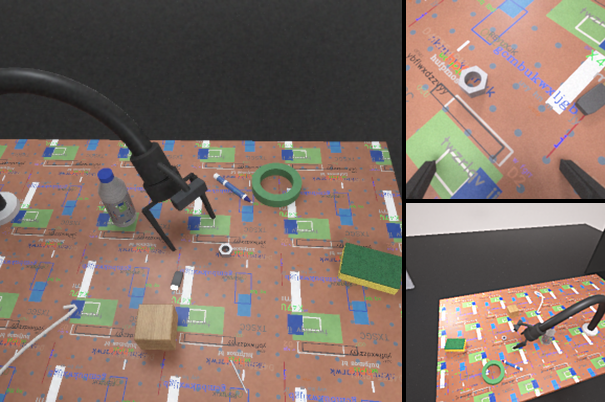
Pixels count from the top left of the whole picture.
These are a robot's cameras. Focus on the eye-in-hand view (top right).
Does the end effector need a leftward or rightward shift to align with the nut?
left
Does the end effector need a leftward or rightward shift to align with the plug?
right
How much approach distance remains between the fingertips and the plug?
around 2.4 centimeters
